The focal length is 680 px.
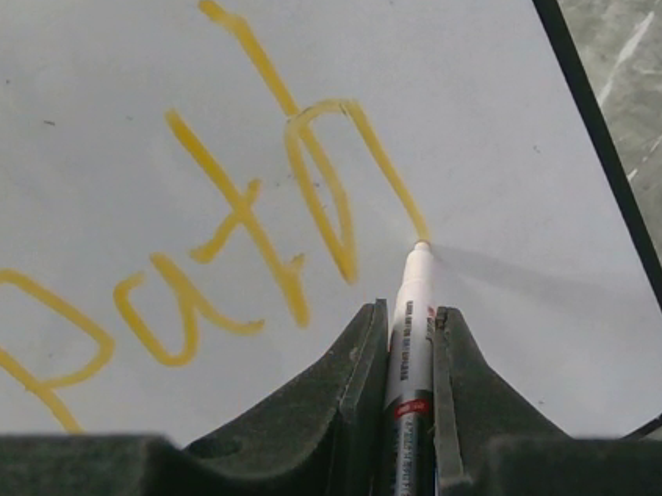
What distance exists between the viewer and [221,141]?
0.17 metres

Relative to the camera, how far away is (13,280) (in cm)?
17.8

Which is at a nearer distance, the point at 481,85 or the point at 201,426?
the point at 481,85

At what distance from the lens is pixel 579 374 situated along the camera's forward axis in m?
0.22

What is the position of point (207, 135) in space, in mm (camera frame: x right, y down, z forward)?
(-28, -26, 164)

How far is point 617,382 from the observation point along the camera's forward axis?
223mm

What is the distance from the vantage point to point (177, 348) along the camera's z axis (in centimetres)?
19.4

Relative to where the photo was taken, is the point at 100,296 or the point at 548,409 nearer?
the point at 100,296

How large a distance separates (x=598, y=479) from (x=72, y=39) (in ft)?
0.48

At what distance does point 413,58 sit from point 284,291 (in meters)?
0.07

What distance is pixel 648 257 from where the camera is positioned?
199 millimetres

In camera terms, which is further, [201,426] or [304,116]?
[201,426]

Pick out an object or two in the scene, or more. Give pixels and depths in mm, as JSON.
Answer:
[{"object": "marker", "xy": [410, 371], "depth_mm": 115}]

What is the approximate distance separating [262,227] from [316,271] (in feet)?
0.07

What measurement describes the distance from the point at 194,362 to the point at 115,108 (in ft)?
0.24

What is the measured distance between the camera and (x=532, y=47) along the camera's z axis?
157 mm

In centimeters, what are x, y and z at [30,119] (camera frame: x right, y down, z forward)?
(-6.4, -2.8, 15.7)

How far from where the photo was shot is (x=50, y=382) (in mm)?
195
